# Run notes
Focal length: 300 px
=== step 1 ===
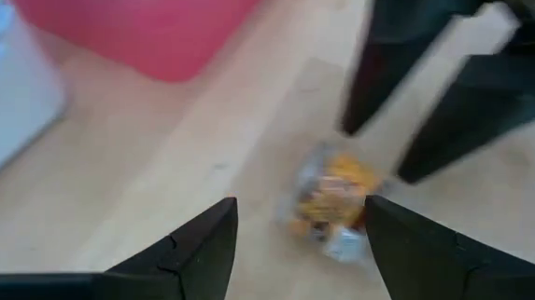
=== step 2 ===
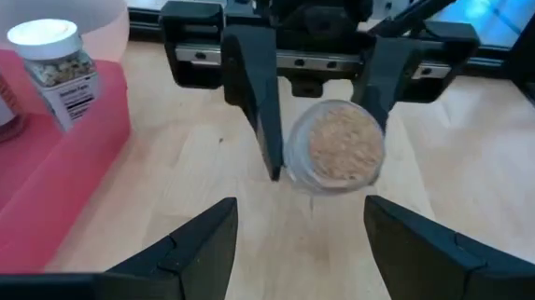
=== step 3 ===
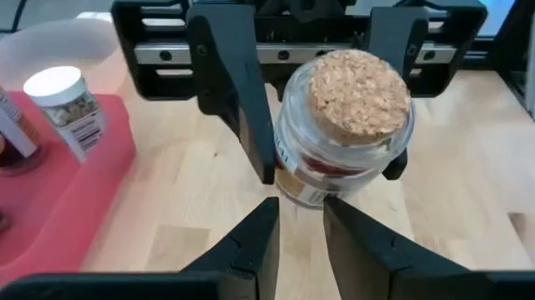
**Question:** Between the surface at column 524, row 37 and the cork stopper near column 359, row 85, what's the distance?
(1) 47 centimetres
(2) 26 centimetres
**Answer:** (1) 47 centimetres

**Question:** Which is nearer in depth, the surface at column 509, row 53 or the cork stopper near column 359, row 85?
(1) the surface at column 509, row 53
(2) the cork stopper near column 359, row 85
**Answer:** (2) the cork stopper near column 359, row 85

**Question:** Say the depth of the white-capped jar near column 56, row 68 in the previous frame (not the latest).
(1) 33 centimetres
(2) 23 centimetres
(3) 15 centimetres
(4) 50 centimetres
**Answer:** (2) 23 centimetres

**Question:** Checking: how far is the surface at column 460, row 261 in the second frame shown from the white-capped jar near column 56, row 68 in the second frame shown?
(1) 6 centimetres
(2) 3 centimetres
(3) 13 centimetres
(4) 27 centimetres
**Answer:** (4) 27 centimetres

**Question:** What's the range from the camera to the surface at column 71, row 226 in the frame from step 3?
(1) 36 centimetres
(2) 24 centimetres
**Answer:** (2) 24 centimetres

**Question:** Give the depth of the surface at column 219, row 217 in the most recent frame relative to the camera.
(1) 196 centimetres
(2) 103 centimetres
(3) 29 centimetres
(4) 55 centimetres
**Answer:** (3) 29 centimetres

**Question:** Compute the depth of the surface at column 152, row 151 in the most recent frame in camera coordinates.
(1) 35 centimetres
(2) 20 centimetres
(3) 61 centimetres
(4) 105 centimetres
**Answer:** (1) 35 centimetres

